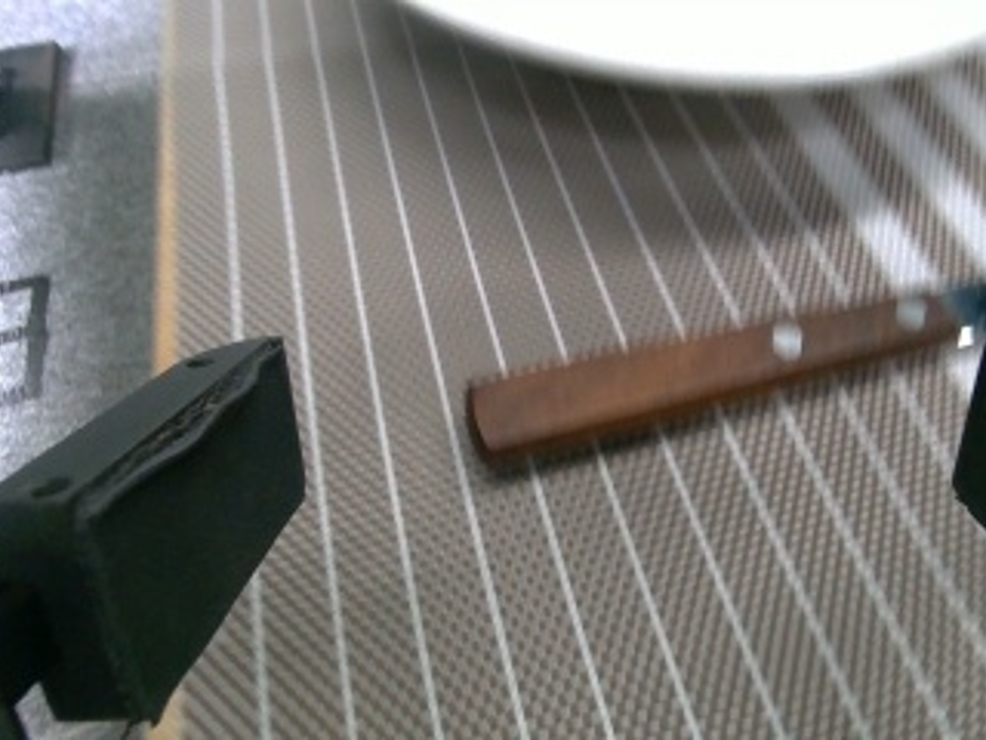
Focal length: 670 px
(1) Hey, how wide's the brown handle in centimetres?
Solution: Just about 1.4cm.
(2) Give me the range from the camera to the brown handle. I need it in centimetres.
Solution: 12.4cm or so.
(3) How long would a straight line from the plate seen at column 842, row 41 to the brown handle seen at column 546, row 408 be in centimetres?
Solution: 10.3cm
